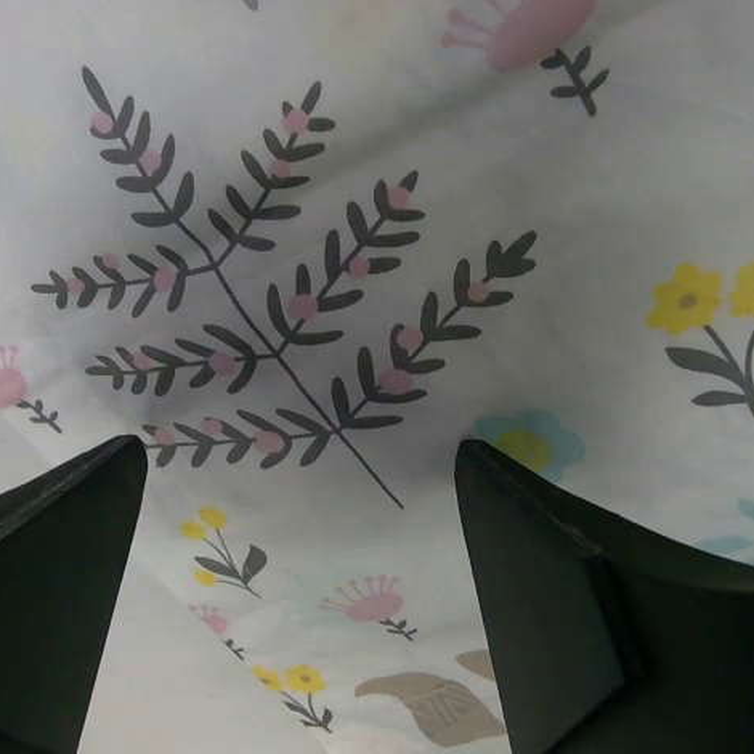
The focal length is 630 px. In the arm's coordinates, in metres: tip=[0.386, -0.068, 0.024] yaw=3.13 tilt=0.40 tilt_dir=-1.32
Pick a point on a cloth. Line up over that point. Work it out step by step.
Cloth: pixel (305, 236)
Going straight down, the gripper lands at: (301, 442)
Offset right in the image ≈ 0.002 m
Offset up in the image ≈ 0.052 m
Image right, in the arm's axes = (cos(yaw), sin(yaw)) = (cos(3.13), sin(3.13)) = (-1.000, 0.012)
Image up, in the arm's axes = (-sin(yaw), cos(yaw)) = (-0.012, -1.000)
Move = offset right × image right + offset up × image up = 0.002 × (-1.000, 0.012) + 0.052 × (-0.012, -1.000) = (-0.003, -0.052) m
New position = tip + move = (0.386, -0.068) + (-0.003, -0.052) = (0.383, -0.120) m
Distance to move = √((-0.003)² + (-0.052)²) = 0.052 m
Already lined up (within 0.02 m)? 0.052 ≥ 0.02, so no
